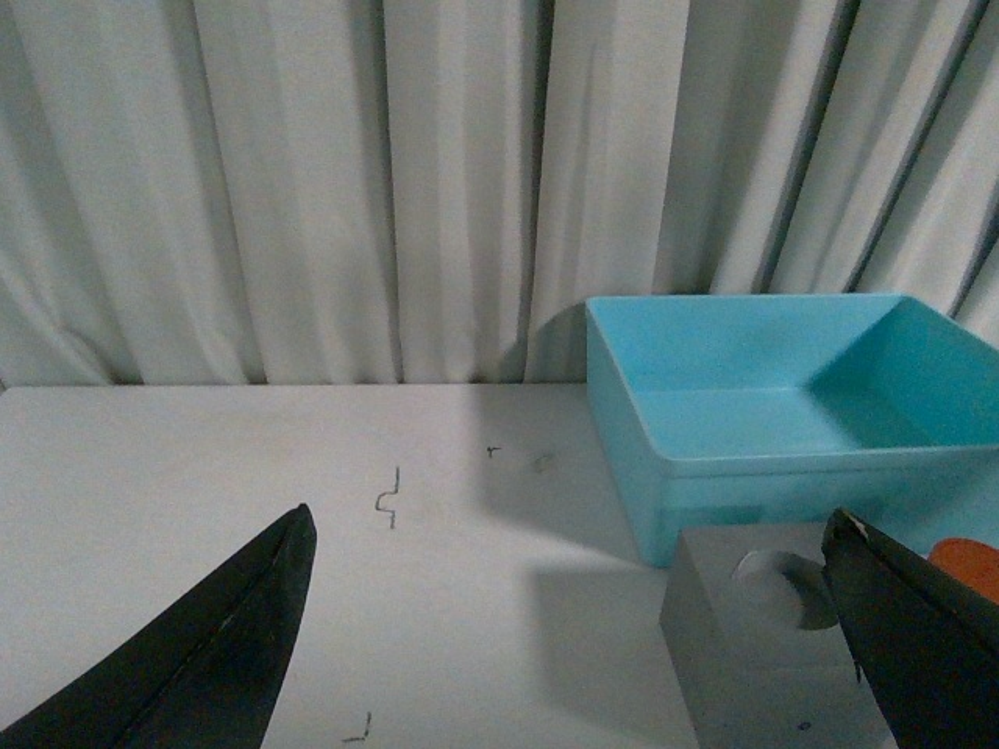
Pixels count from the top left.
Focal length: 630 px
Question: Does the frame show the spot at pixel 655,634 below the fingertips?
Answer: Yes.

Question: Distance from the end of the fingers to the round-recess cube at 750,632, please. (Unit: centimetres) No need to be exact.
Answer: I estimate 23 centimetres.

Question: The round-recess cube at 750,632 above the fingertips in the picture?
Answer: No.

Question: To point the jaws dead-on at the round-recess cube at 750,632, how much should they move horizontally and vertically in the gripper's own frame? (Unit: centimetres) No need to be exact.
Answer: Go 11 centimetres right and 17 centimetres down.

